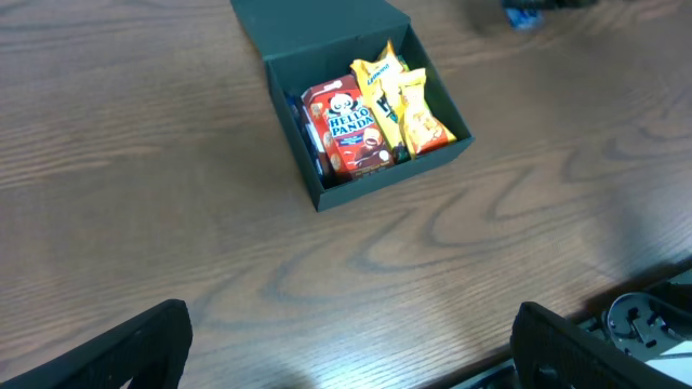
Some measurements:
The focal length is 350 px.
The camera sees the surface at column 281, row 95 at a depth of 41 centimeters.
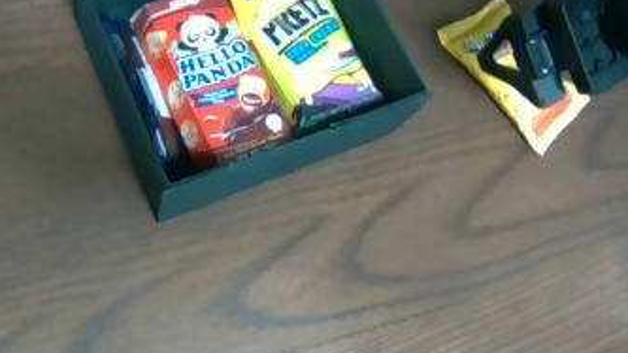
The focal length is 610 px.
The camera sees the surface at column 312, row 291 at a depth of 45 centimeters.
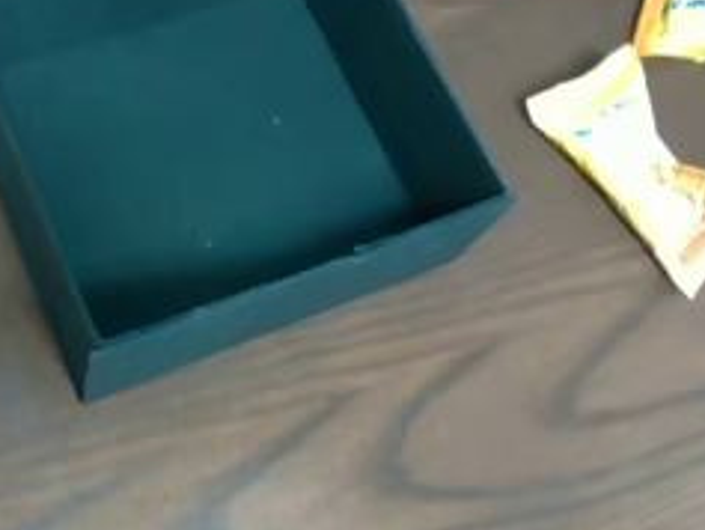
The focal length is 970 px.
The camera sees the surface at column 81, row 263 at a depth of 45 centimeters.
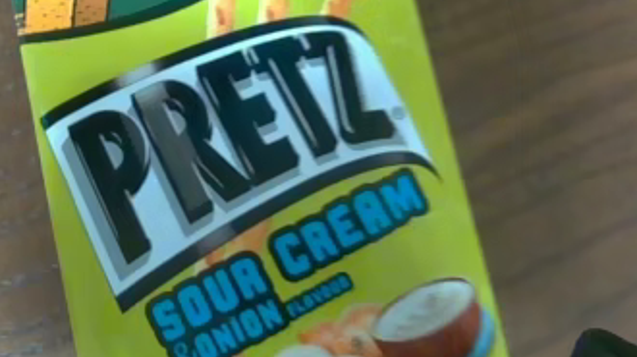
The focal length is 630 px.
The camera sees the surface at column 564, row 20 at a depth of 15 centimeters.
